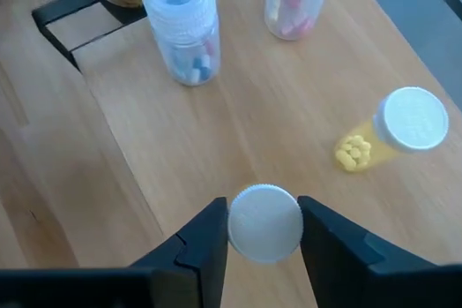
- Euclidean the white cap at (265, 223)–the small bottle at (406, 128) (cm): 6.6
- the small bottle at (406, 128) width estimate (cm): 2.2
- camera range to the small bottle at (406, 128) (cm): 10.9
